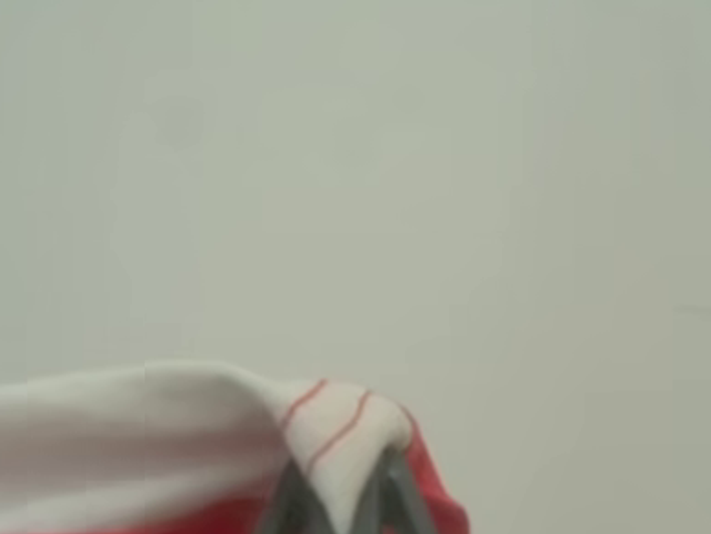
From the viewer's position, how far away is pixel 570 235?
50.1 centimetres

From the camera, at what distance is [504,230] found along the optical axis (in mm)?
506

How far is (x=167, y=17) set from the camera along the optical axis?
1.822 ft

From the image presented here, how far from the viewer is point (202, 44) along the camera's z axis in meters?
0.550
